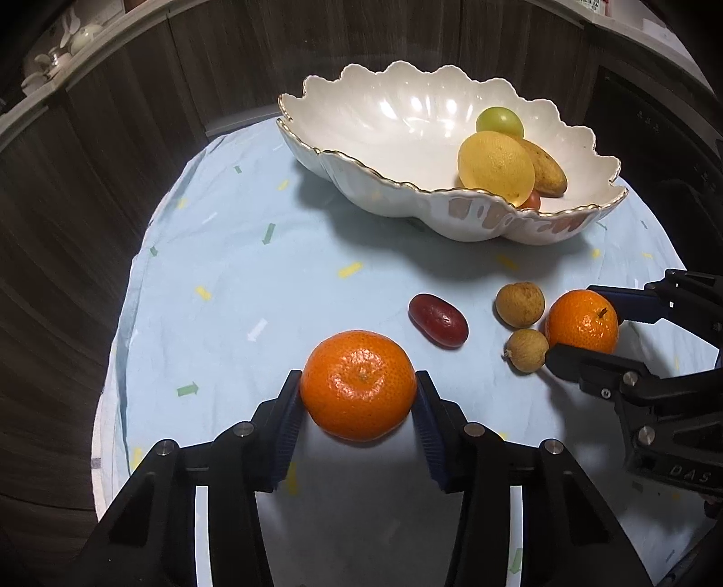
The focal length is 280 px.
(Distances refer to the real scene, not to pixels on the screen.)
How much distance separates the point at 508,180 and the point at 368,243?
9.9 centimetres

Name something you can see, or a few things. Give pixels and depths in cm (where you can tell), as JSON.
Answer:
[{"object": "blue cloth", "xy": [235, 280], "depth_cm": 15.8}, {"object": "mandarin", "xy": [358, 385], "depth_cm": 9.4}, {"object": "dark wood-panel wall", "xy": [113, 149]}]

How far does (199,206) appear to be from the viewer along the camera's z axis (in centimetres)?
19.9

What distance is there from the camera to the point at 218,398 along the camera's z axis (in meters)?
0.122

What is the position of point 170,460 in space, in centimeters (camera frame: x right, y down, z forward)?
(-5.4, 4.4, 5.7)

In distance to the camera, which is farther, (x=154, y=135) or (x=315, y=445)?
(x=154, y=135)

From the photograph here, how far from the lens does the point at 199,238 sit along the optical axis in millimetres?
177

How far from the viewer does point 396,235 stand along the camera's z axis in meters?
0.171

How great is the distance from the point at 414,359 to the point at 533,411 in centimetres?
6.9

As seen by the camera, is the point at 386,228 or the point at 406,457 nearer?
the point at 406,457

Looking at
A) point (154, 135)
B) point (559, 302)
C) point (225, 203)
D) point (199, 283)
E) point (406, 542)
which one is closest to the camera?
point (406, 542)

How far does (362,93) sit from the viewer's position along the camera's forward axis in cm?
23.0

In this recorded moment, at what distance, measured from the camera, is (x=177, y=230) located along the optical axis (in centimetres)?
18.3

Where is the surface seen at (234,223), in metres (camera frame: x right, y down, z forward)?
(-0.090, -0.062, 0.183)

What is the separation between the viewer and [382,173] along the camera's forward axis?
0.203m

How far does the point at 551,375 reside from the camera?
0.121 m

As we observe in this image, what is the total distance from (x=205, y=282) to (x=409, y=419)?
0.143m
